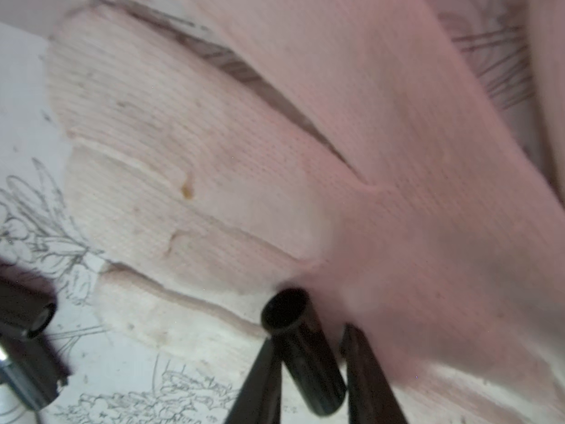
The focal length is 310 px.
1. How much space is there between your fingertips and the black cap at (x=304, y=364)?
13 millimetres
